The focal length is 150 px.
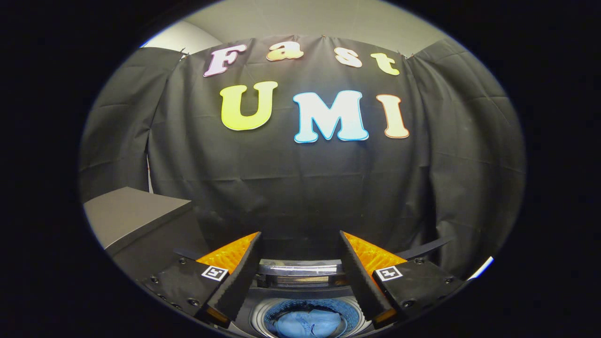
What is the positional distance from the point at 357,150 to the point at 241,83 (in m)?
0.762

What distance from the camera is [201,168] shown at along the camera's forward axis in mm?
674

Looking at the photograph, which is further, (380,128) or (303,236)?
(303,236)

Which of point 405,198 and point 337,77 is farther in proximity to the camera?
point 405,198

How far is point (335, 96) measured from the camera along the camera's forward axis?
66.0 centimetres

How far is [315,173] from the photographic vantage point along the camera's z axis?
71.4cm

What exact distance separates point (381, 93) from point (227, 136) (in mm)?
856

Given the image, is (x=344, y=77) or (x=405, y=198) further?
(x=405, y=198)

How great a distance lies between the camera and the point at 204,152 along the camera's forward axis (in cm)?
67.1

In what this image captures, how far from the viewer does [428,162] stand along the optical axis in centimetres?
63.7

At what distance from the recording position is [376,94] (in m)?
0.648

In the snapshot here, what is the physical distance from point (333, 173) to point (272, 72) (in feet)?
2.372

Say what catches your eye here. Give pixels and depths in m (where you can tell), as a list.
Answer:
- folded-back lid (300, 273)
- black cloth wall (300, 188): 0.727 m
- washing machine (300, 300)
- dark grey box-like cabinet (136, 216)

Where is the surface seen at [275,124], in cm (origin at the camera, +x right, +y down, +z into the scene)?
(-13.7, -28.4, 70.0)

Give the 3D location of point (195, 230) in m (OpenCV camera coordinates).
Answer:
(-0.218, 0.126, 0.234)

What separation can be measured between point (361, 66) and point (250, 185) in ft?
3.297

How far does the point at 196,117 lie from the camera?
632 millimetres

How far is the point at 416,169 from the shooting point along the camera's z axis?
2.257 feet
